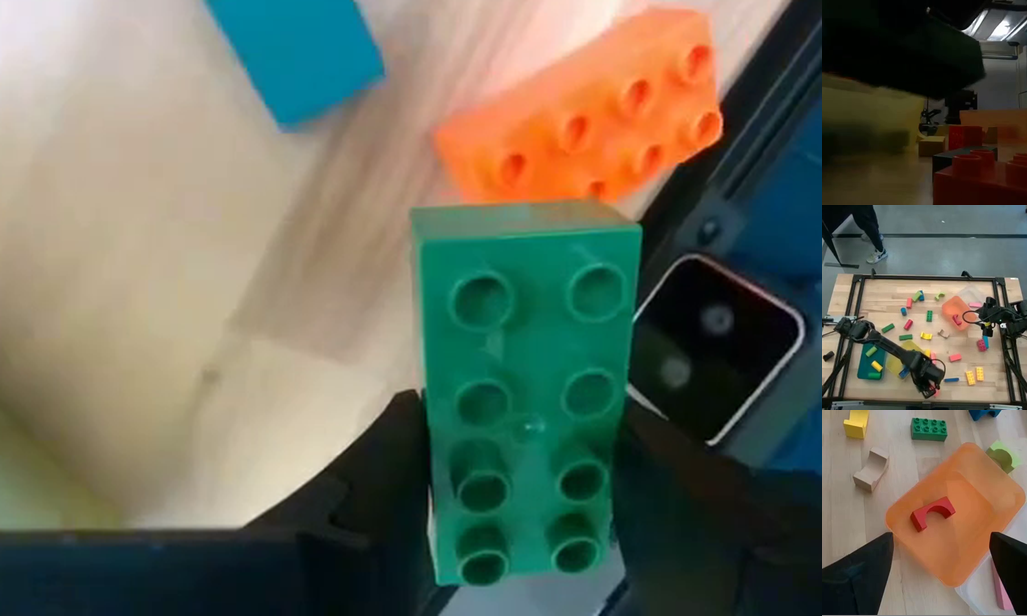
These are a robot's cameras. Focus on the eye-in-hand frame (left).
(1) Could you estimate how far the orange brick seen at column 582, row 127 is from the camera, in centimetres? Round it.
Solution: Somewhere near 13 cm.
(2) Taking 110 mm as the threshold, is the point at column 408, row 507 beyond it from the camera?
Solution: No
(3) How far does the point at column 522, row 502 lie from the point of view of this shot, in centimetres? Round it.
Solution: The depth is 9 cm.
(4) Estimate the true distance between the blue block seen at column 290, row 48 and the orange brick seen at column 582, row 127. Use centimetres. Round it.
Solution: Looks like 6 cm.
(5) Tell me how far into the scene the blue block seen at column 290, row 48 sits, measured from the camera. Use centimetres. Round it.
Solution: Its depth is about 11 cm.
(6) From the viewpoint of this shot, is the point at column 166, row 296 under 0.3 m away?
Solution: Yes
